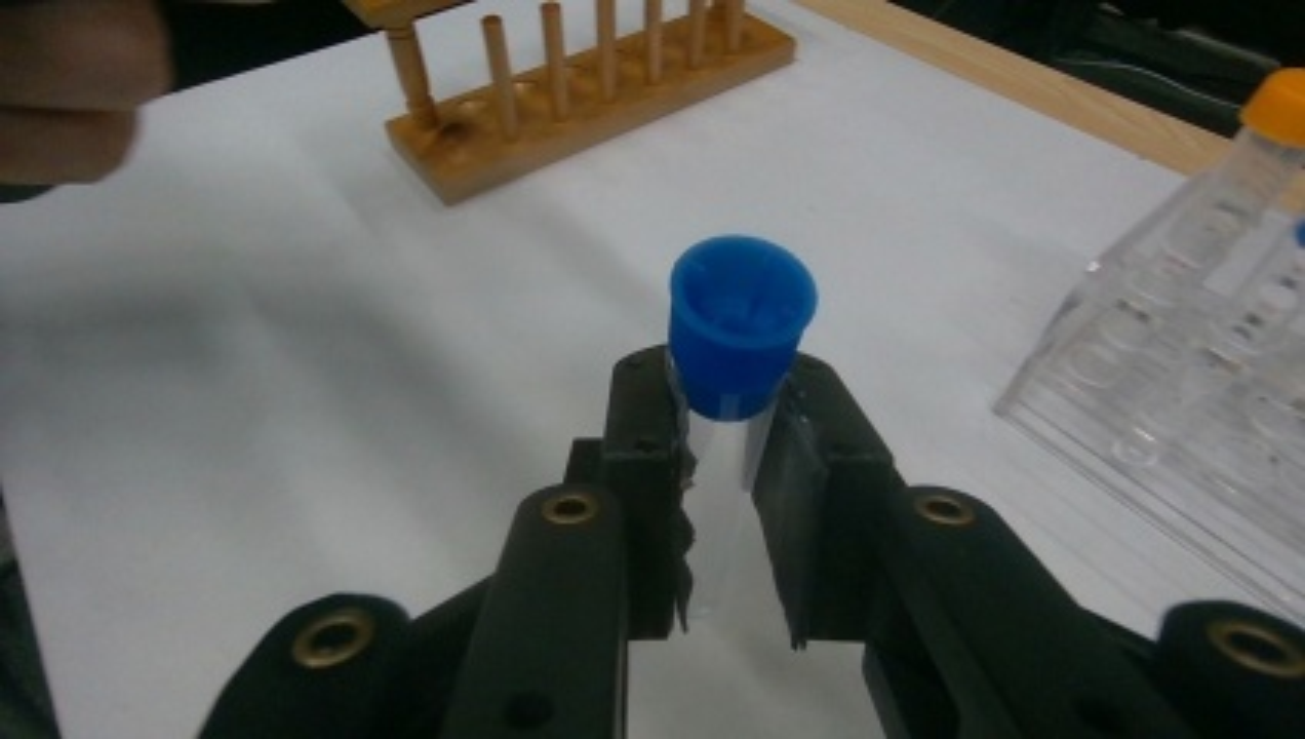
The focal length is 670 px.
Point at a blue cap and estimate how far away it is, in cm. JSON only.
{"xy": [743, 324], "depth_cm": 7.0}
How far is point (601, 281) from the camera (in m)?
0.296
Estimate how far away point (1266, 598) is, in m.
0.205
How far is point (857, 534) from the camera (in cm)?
7.7
